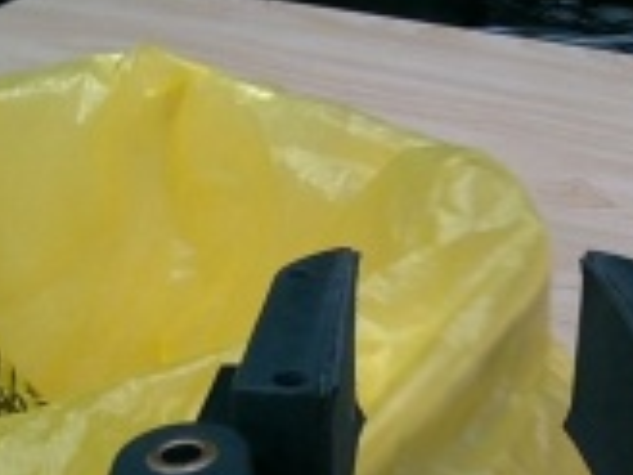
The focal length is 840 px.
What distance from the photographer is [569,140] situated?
1.493 ft

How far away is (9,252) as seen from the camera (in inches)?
8.73

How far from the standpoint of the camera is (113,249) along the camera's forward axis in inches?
8.93

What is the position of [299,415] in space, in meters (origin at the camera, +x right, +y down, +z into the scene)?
(-0.001, 0.015, 0.072)

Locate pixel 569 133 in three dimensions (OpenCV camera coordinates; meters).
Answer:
(0.142, -0.058, 0.460)

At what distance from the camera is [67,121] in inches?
8.59

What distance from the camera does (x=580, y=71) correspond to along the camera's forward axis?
1.699 feet

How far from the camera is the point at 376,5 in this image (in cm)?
162.1

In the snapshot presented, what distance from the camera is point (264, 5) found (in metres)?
0.646

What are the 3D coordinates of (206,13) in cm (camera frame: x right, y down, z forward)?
(-8.0, -16.7, 64.1)

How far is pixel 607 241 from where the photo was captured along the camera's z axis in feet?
1.247

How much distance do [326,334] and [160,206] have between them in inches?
5.88

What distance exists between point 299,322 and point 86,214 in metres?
0.151

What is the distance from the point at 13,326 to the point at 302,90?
1.094ft

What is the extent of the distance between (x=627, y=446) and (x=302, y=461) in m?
0.034

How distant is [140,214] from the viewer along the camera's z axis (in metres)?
0.225
